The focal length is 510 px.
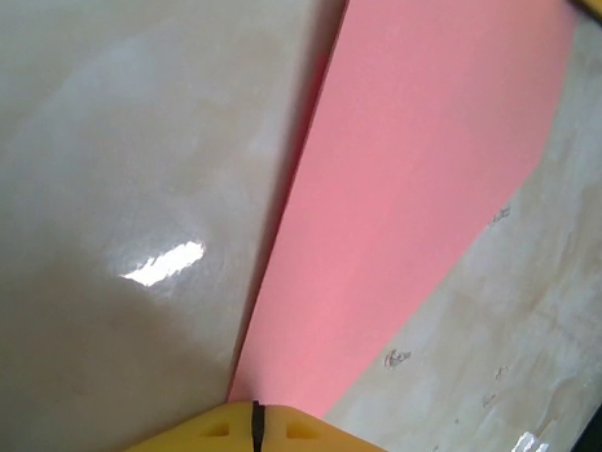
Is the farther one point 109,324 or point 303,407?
point 303,407

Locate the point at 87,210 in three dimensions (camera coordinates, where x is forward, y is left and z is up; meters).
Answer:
(0.062, 0.027, 0.002)

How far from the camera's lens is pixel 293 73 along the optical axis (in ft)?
0.267

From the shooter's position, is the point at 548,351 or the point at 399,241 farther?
the point at 548,351

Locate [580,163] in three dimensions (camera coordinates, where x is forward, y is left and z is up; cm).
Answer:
(19.3, -10.0, 2.2)

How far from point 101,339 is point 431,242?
85mm

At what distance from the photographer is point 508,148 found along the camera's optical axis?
0.145 metres

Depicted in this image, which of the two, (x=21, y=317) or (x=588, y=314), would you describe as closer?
(x=21, y=317)

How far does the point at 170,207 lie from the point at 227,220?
0.036 ft

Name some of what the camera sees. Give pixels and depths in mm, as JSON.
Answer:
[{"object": "paper plane", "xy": [416, 191], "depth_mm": 115}]

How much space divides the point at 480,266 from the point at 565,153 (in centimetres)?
5.7

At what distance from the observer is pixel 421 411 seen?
14.9 centimetres

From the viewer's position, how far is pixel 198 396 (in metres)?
0.083

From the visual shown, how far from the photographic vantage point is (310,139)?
87mm

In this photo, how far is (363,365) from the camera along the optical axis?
119 millimetres

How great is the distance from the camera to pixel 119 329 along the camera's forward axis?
0.226 feet

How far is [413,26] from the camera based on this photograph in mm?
99

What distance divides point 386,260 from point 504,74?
5.8 centimetres
